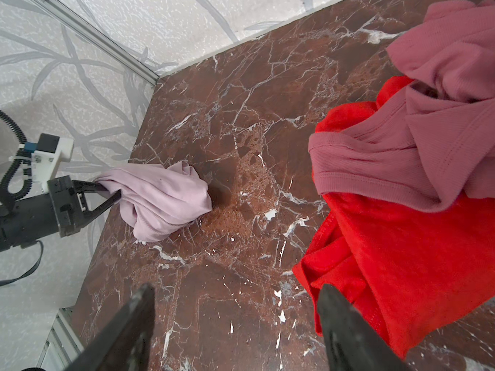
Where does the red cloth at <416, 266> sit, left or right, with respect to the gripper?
Right.

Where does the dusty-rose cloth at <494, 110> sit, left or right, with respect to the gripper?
Right.

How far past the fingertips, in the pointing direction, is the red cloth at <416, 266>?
Approximately 7.3 centimetres.

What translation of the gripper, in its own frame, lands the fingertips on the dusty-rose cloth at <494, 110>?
Right 19.2 centimetres, up 3.4 centimetres, forward 10.9 centimetres.

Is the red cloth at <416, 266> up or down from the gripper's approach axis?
Down.

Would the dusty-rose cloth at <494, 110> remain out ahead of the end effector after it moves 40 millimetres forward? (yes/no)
Yes.

